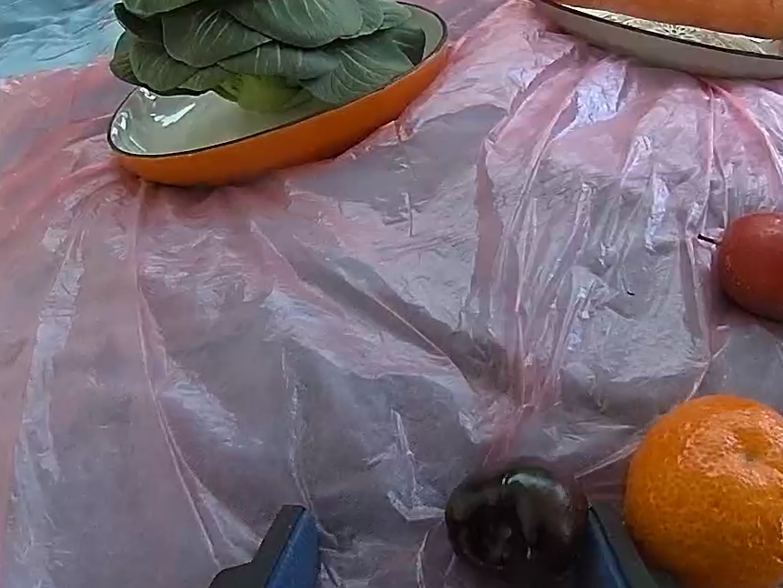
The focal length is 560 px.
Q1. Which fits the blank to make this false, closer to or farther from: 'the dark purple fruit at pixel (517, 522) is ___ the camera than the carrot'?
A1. farther from

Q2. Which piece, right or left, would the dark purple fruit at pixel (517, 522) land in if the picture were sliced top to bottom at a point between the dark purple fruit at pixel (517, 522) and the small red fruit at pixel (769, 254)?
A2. left

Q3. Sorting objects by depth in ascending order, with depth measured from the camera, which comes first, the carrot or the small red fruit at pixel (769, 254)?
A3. the small red fruit

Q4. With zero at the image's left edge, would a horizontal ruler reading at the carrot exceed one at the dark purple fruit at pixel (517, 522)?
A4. yes

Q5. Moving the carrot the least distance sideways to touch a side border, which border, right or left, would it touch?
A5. right

